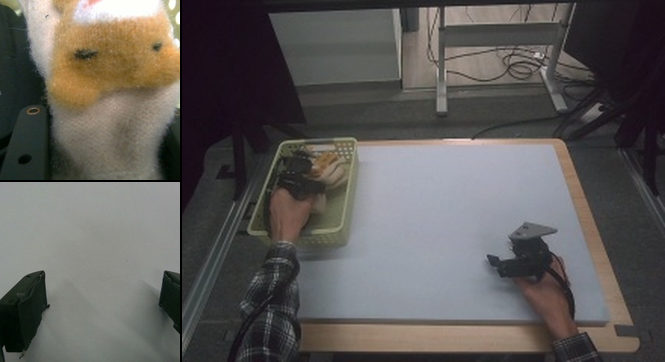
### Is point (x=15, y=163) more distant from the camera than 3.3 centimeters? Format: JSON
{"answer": true}

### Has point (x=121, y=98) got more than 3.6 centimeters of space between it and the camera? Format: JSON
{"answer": true}

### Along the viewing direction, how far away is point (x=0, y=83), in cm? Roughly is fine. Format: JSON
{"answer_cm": 13}

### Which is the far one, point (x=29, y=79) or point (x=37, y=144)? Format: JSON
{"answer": "point (x=29, y=79)"}

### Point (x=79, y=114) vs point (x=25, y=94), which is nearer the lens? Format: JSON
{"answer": "point (x=79, y=114)"}

